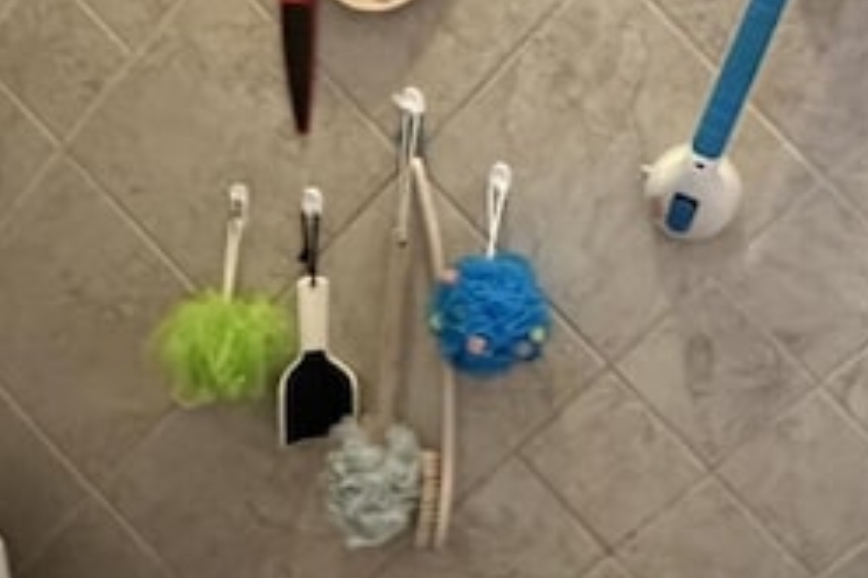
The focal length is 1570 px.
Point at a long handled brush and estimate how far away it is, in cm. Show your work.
Position in the image: (383, 432)
Endpoints: (369, 544), (414, 92)
Apparent size = √((414 - 369)² + (544 - 92)²) = 454 px
Real size ≈ 40.8 cm
Distance = focal length × real size / apparent size = 1570 × 40.8 / 454 = 141.1 cm
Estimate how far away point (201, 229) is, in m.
1.47
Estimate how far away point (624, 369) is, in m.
1.40
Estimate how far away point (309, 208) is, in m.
1.43
